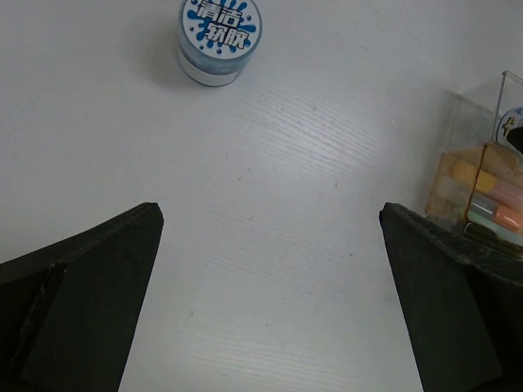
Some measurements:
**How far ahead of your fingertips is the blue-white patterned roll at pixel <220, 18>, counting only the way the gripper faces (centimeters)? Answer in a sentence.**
The approach-axis offset between the TCP and the blue-white patterned roll at pixel <220, 18> is 18.5 centimetres.

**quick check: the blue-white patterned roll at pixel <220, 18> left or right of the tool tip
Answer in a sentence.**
The blue-white patterned roll at pixel <220, 18> lies to the gripper's left.

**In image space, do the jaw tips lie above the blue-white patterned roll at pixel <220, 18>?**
No.

